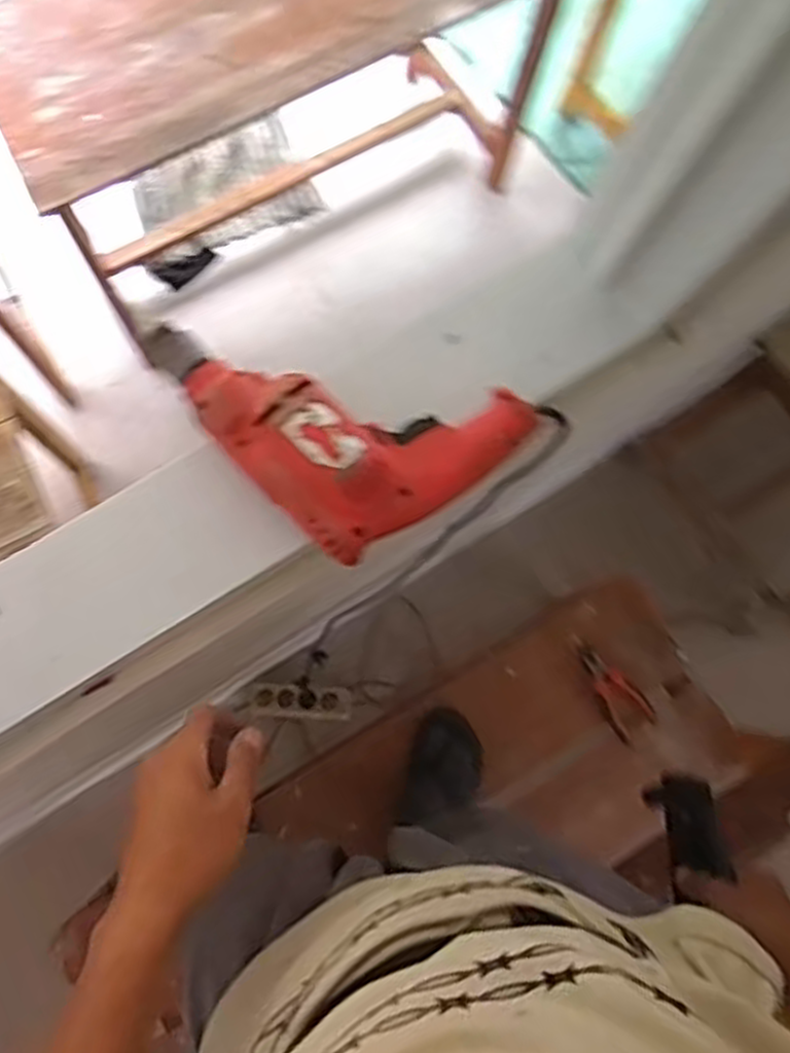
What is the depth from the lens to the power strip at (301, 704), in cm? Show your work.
Edges: (250, 701), (353, 704)
Physical span parallel to the image plane ≈ 21.8 cm
Span in the image = √((353 - 250)² + (704 - 701)²) = 103 px
Focal length ≈ 810 px
Depth = focal length × physical span / span in the image = 810 × 21.8 / 103 = 171.4 cm
